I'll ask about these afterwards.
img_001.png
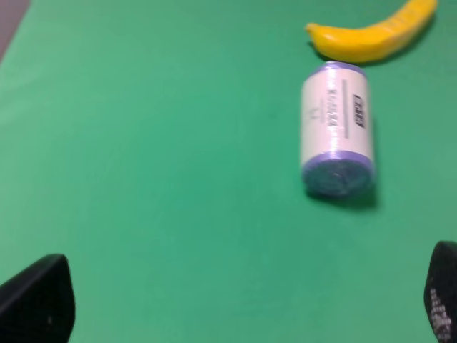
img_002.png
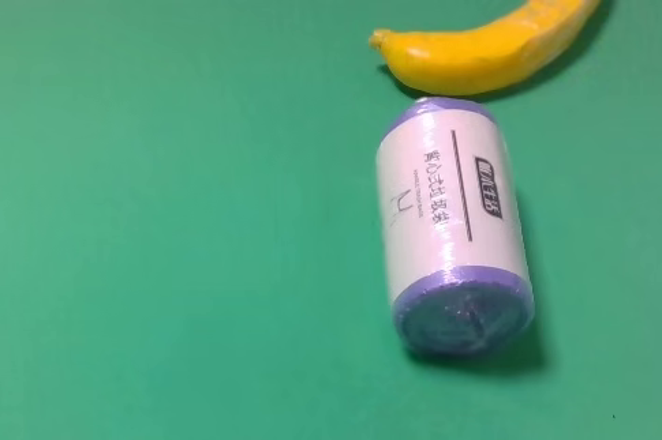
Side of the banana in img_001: right.
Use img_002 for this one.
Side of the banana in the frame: right.
